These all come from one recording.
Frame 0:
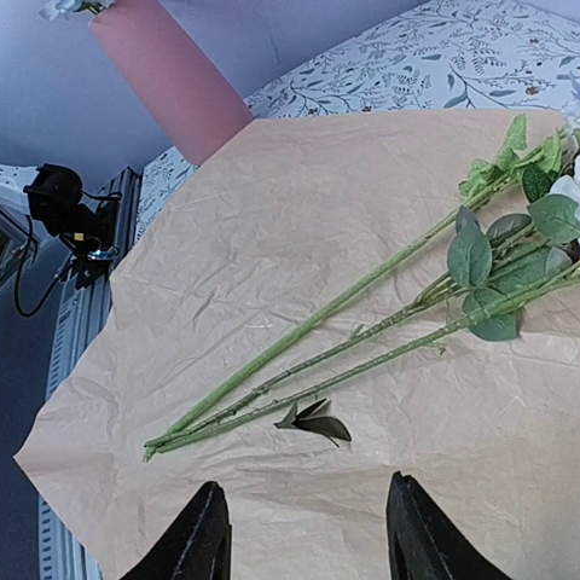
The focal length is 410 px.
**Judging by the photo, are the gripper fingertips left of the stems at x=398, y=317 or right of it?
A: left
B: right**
A

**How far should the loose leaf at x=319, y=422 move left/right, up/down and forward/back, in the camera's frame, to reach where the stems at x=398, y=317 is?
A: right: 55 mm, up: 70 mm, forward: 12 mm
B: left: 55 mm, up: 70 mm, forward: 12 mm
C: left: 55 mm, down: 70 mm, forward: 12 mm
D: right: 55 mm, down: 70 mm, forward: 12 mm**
A

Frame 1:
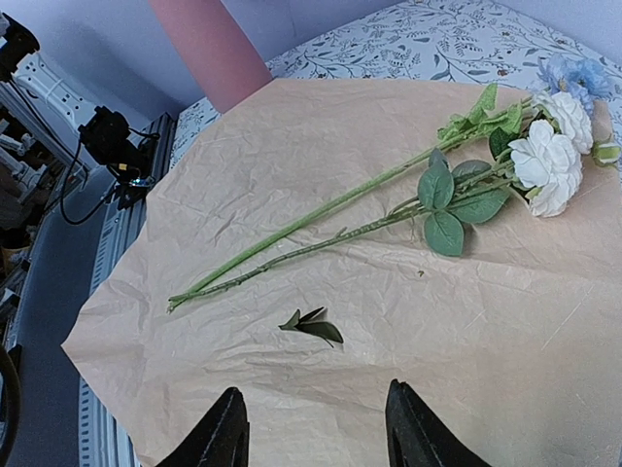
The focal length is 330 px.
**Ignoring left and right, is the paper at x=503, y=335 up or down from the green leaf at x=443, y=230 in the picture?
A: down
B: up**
A

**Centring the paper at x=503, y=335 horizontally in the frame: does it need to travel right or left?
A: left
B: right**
A

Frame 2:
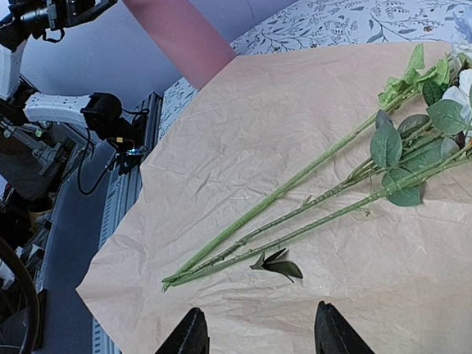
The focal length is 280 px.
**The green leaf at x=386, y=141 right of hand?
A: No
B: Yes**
B

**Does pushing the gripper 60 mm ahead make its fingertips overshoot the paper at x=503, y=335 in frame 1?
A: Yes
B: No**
B

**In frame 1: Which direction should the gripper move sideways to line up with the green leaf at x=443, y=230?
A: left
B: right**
B

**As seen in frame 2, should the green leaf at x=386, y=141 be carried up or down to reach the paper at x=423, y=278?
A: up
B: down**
B

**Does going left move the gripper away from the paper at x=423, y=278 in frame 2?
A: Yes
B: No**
A

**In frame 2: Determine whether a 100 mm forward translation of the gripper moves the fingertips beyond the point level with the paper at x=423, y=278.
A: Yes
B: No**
A

